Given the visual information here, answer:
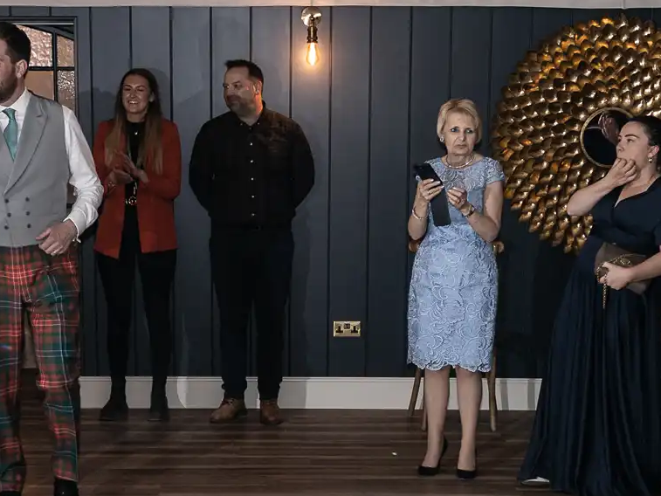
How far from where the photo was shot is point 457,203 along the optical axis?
5752 mm

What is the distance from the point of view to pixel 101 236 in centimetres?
698

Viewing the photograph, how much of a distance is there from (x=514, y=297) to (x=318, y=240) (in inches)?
40.8

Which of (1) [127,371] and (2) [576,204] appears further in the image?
(1) [127,371]

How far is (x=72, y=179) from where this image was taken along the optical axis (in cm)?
522

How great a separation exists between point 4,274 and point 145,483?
125 centimetres

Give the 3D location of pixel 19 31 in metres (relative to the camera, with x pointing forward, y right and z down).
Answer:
(5.08, -1.10, -0.76)

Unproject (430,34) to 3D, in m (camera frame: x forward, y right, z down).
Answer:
(7.37, 0.49, -1.06)

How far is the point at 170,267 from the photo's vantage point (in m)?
7.11

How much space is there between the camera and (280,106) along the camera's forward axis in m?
7.33

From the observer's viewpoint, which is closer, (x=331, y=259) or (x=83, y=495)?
(x=83, y=495)

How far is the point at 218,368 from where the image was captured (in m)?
7.41

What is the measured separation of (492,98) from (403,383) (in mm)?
1508

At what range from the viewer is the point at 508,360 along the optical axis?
7490mm

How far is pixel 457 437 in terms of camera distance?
6664mm

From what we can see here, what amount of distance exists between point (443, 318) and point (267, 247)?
4.38 feet

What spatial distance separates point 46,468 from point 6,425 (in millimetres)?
869

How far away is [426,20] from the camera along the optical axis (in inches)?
290

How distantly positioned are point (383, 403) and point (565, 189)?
141cm

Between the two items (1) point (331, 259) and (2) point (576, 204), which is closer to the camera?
(2) point (576, 204)

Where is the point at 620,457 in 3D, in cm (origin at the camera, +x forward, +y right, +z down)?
(568, 112, 82)
